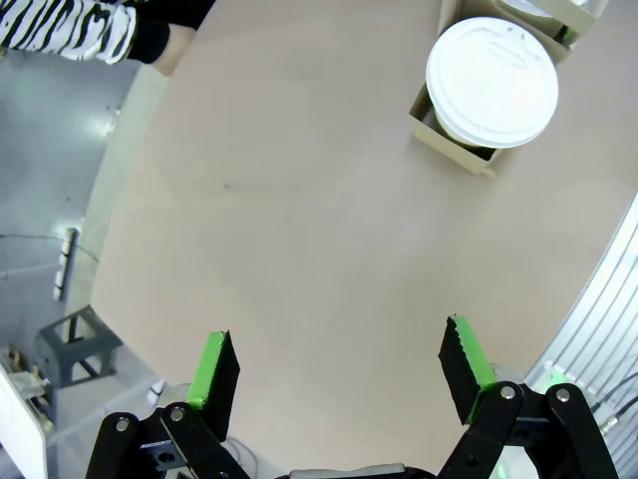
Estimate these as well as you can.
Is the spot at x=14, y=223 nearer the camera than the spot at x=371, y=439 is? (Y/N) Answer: N
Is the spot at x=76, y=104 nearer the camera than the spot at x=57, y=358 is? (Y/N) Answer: N
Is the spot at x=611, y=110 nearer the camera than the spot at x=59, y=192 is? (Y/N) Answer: Y
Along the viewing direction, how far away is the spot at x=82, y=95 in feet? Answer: 5.5 feet
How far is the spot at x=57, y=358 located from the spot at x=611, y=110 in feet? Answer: 6.9 feet
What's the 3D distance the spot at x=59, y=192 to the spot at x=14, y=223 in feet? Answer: 2.5 feet
